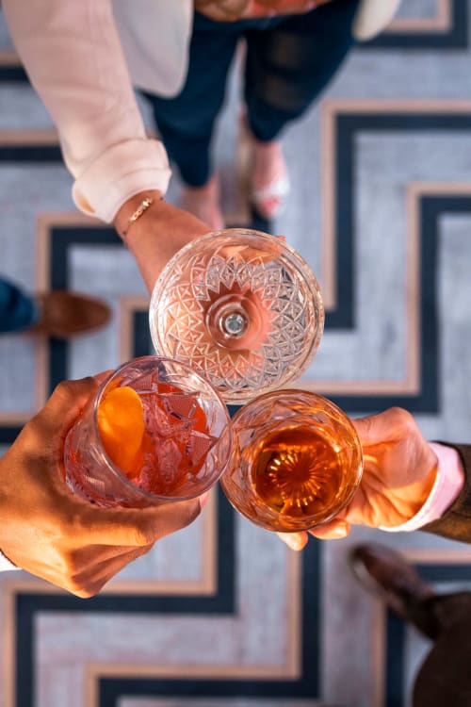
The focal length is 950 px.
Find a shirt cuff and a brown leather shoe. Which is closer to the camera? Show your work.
Shirt cuff: at (121, 177), depth ≈ 95.4 cm
Brown leather shoe: at (395, 584), depth ≈ 153.2 cm
Compare the depths: 95.4 < 153.2
Closer: shirt cuff
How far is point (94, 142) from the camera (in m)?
0.94
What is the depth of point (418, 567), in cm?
163.9
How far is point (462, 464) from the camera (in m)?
1.03
